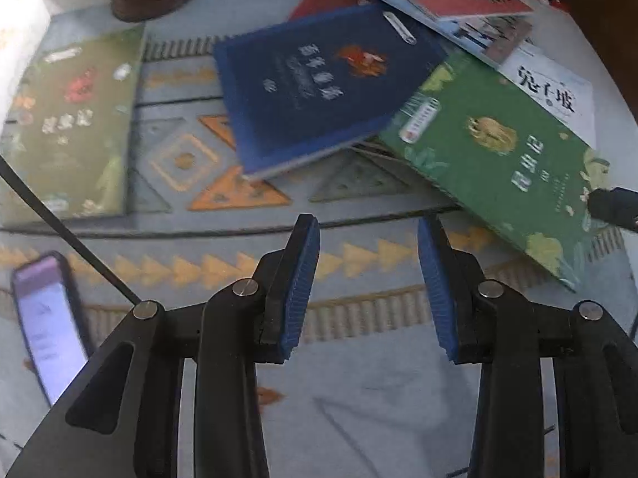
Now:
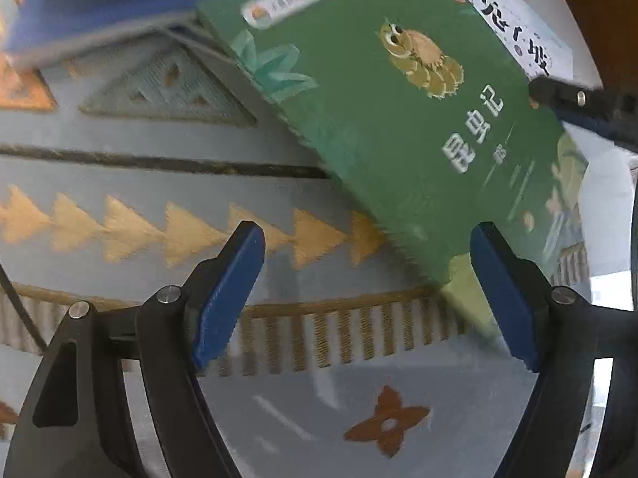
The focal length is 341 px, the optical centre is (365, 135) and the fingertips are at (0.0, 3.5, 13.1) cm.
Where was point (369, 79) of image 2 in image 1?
[468, 156]
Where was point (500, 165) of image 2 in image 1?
[546, 182]
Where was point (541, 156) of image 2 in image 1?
[573, 169]
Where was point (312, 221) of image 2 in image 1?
[453, 234]
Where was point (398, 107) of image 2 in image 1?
[485, 167]
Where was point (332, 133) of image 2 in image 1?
[458, 186]
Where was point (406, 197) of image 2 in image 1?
[498, 210]
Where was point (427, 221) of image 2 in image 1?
[511, 220]
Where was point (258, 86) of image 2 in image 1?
[422, 173]
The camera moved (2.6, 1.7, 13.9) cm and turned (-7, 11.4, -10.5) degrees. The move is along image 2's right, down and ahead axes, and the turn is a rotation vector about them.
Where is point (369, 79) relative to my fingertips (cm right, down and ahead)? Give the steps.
Same point in image 1: (468, 156)
Lens distortion: small
Without the rotation = (468, 156) rotated by (7, -11.4, 10.5) degrees = (396, 126)
Parallax in y = 126 - 79 = 47 px
Pixels from centre = 126 - 135 = -9 px
Depth = (focal length * move down - pixels from centre * move ahead) / parallax = (341 * 1.7 - (-9) * 13.9) / 47 = (579.7 - (-125.1)) / 47 = 704.8 / 47 = 15.0 cm
Right of the camera = (x - centre x) * depth / focal length = (369 - 365) * 15.0 / 341 = 0.2 cm
Down from the camera = (y - centre y) * depth / focal length = (79 - 135) * 15.0 / 341 = -2.5 cm
From the fingertips = (right, down, depth) - fingertips = (0.2, -2.5, 15.0) - (0.0, 3.5, 13.1) = (0.2, -6.0, 1.9) cm
Between the fingers? no
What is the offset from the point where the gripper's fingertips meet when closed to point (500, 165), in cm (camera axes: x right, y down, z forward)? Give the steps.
Same point in image 1: (546, 182)
Lens distortion: too large to triangulate
Depth by eye: about 17.5 cm
Right of the camera: about 7.4 cm
Down from the camera: about 1.6 cm
From the fingertips = (right, down, depth) - fingertips = (7.4, 1.6, 17.5) - (0.0, 3.5, 13.1) = (7.4, -1.9, 4.4) cm
Between the fingers? no
